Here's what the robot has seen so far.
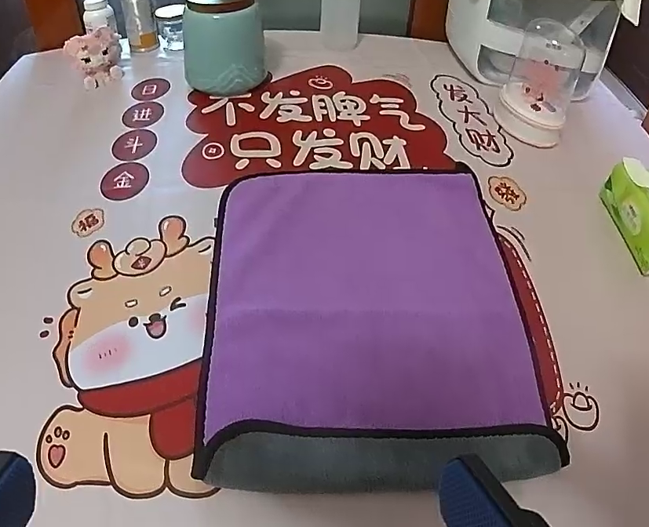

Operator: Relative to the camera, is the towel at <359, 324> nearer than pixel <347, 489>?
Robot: No
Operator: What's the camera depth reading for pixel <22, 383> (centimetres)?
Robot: 34.0 cm
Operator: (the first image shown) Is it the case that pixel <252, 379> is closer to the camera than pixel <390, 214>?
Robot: Yes
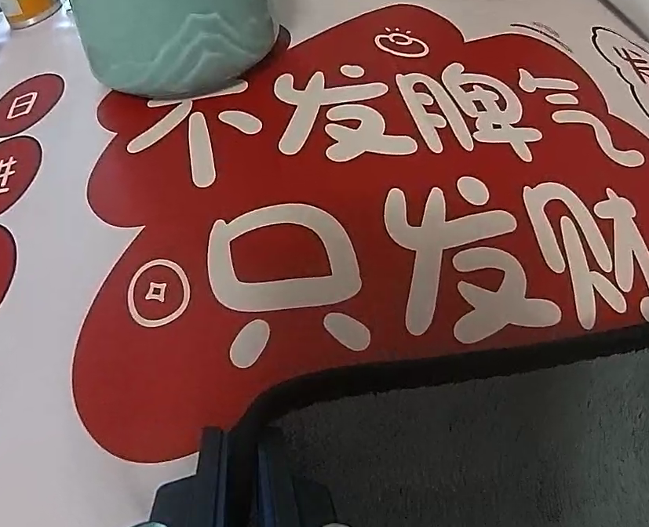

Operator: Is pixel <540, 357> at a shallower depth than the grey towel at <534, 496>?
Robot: No
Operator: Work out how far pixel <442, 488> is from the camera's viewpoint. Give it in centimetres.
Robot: 13.2 cm
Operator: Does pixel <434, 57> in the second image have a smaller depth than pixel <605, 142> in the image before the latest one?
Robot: Yes
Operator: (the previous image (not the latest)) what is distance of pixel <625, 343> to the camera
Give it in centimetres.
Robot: 43.5 cm
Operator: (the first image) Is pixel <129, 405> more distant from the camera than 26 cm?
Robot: Yes
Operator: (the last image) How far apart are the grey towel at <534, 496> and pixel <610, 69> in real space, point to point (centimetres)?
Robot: 30.8 cm
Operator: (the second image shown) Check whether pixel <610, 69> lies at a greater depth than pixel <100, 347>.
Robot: Yes
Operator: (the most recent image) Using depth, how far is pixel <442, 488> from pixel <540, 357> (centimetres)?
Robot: 5.8 cm
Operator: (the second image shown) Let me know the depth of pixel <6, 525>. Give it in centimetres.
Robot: 12.4 cm
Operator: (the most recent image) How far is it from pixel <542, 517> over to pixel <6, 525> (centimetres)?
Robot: 18.2 cm
